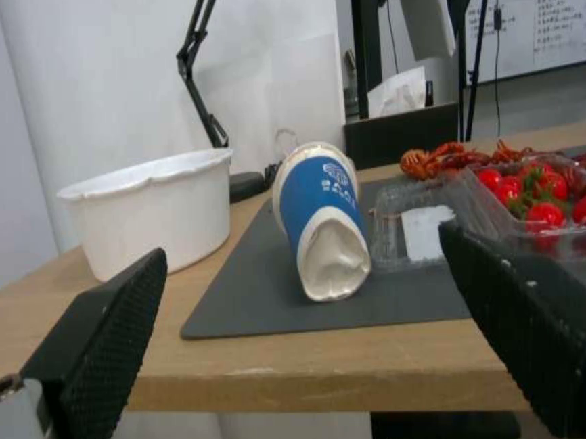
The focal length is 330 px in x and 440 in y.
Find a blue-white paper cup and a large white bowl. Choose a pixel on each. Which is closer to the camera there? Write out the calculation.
Blue-white paper cup: at (317, 214), depth: about 26.1 cm
Large white bowl: at (168, 202), depth: about 37.2 cm
Depths: 26.1 < 37.2
Closer: blue-white paper cup
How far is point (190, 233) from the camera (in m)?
0.40
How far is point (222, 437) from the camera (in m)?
1.03
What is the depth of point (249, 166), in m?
0.89
